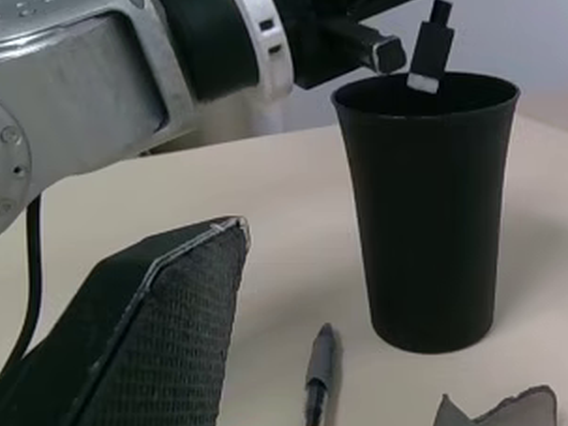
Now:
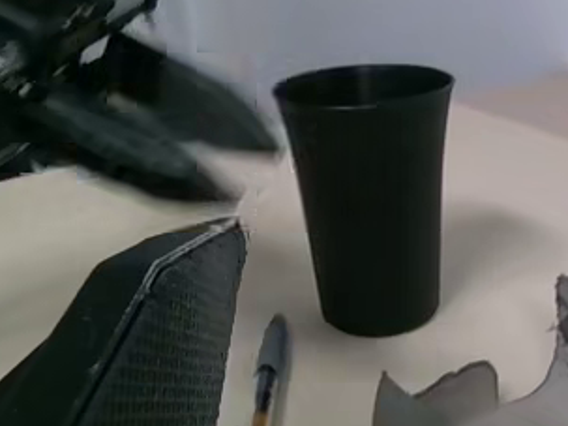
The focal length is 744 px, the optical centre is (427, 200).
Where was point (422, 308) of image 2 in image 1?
[477, 325]
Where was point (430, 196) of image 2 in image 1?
[489, 210]
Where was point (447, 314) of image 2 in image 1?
[502, 332]
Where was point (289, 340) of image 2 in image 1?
[338, 353]
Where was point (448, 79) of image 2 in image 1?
[514, 91]
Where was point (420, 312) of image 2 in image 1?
[475, 329]
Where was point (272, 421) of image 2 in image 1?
out of view
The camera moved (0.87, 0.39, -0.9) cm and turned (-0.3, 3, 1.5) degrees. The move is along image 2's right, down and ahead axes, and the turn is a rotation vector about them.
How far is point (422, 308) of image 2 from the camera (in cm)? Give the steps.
Match in image 1: (477, 325)
Lens distortion: small
Without the rotation = (477, 325) rotated by (0.3, -3, -1.5) degrees = (441, 320)
Disparity in x = 441 - 422 = 19 px
Pixels from centre = 441 - 427 = 14 px
Depth = (focal length * move right - pixels from centre * move ahead) / disparity = (744 * 0.87 - 14 * (-0.9)) / 19 = (647.28 - (-12.6)) / 19 = 659.88 / 19 = 34.7 cm
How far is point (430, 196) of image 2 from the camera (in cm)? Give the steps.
Match in image 1: (489, 210)
Lens distortion: small
Without the rotation = (489, 210) rotated by (0.3, -3, -1.5) degrees = (450, 205)
Disparity in x = 450 - 430 = 20 px
Pixels from centre = 450 - 427 = 23 px
Depth = (focal length * move right - pixels from centre * move ahead) / disparity = (744 * 0.87 - 23 * (-0.9)) / 20 = (647.28 - (-20.7)) / 20 = 667.98 / 20 = 33.4 cm
